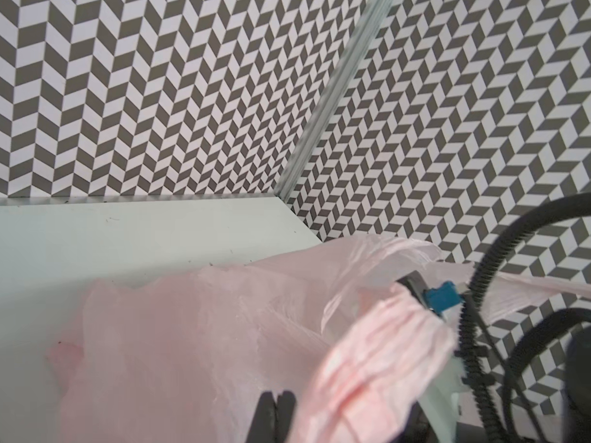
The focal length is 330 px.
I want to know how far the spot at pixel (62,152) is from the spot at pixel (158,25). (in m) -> 0.200m
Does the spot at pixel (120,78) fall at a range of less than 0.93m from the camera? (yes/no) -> yes
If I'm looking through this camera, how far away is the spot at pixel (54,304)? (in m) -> 0.316m
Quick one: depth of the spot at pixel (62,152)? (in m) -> 0.398m
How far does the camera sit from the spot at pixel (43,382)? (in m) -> 0.262m
